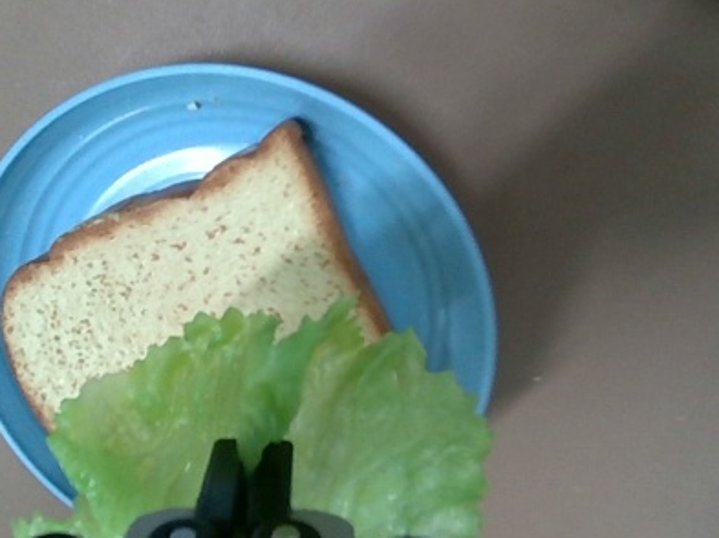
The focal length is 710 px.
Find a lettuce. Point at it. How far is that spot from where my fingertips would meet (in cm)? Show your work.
Where the fingertips would meet: pixel (256, 483), depth ≈ 16.4 cm
Lettuce: pixel (390, 438), depth ≈ 16.7 cm
Forward = object depth − fingertip depth = 16.7 − 16.4 = 0.3 cm
Right of the fingertips ≈ 3.1 cm
Down from the fingertips ≈ -1.0 cm
Total distance = √(forward² + right² + down²) = √(0.3² + 3.1² + (-1.0)²) = 3.3 cm
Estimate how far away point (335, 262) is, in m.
0.248
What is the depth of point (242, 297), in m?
0.255
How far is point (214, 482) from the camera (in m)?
0.138
